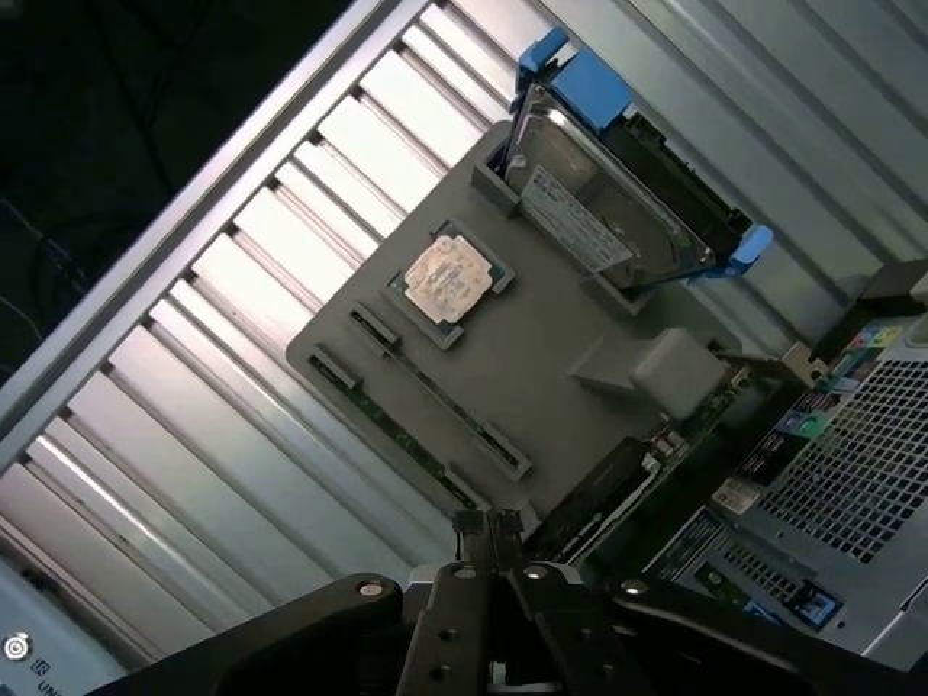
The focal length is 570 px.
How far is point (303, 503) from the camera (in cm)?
37.1
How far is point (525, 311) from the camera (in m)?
0.361
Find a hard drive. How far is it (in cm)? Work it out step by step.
Position in the image: (630, 210)
Opposite edges: (522, 106), (696, 272)
Apparent size = √((696 − 522)² + (272 − 106)²) = 240 px
True size ≈ 10.0 cm
Distance from the camera = focal length × true size / apparent size = 570 × 10.0 / 240 = 23.8 cm
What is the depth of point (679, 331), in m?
0.229
